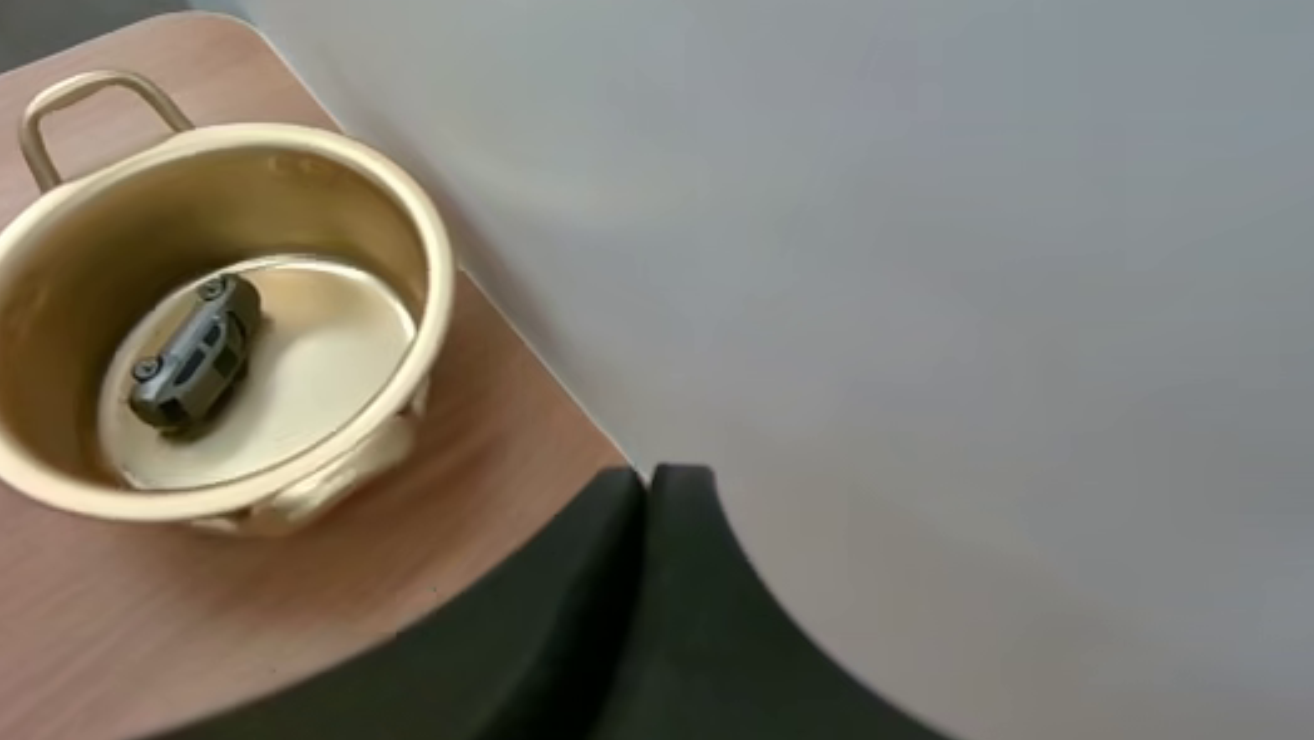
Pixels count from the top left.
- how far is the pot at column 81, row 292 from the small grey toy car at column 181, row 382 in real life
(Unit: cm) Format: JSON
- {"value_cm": 6}
